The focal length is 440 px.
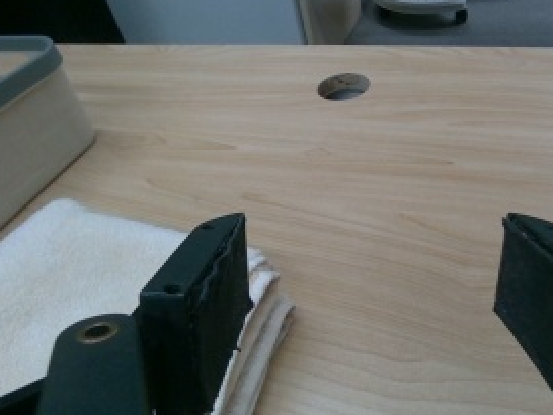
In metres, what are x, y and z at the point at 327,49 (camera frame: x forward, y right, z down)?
(0.468, 0.055, -0.168)

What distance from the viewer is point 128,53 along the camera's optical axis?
22.83 inches

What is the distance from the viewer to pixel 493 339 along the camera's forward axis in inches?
7.91

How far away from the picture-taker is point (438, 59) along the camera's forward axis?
1.323 ft

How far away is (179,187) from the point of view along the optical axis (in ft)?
1.153

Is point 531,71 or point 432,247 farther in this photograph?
point 531,71

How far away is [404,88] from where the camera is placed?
38.0cm

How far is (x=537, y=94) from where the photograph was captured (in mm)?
331

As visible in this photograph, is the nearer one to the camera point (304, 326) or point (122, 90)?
point (304, 326)

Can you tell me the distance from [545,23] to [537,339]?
6.187ft

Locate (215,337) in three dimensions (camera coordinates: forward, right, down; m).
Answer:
(0.080, -0.010, 0.023)

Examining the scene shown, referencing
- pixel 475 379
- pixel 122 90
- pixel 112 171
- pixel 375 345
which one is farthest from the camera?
pixel 122 90

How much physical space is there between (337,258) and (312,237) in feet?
0.079

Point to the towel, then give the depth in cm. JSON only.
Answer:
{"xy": [29, 284], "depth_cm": 23.0}

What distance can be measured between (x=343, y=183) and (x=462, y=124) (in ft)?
0.357

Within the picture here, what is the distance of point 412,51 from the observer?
425mm

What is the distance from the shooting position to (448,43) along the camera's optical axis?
158.6 cm

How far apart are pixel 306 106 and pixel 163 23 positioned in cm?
139.4
